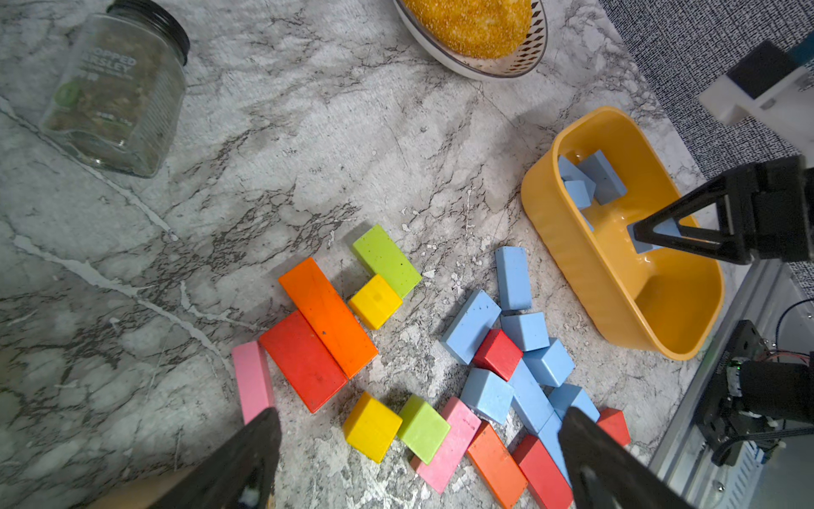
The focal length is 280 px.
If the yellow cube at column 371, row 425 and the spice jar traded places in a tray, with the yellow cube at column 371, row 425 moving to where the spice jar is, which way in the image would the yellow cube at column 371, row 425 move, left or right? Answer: left
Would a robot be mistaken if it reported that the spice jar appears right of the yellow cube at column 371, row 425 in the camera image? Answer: yes
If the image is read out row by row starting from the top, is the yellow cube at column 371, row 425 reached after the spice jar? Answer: yes
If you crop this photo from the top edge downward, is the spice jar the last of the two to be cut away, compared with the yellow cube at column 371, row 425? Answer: no
